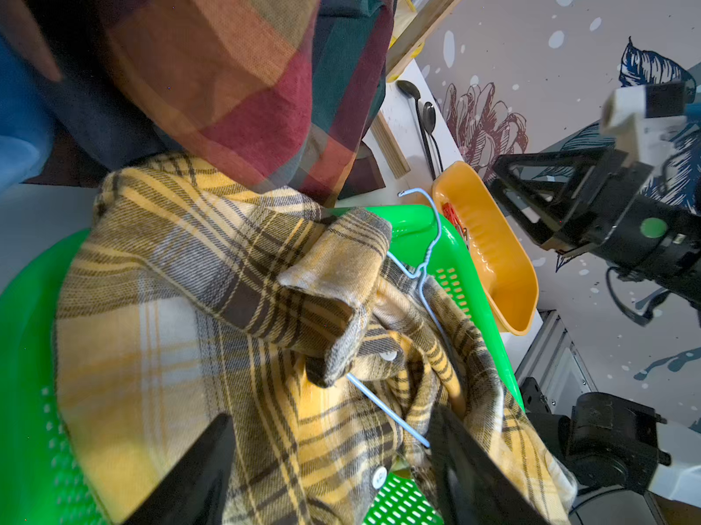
From the viewpoint of this photo, the surface at (504, 301) is 51.7 cm away.
From the viewpoint of this photo, the surface at (528, 337) is 57.8 cm away.
From the viewpoint of this photo, the surface at (521, 286) is 51.7 cm away.
From the viewpoint of this photo, the surface at (414, 115) is 56.5 cm away.
From the viewpoint of this photo, the surface at (188, 169) is 15.6 cm away.
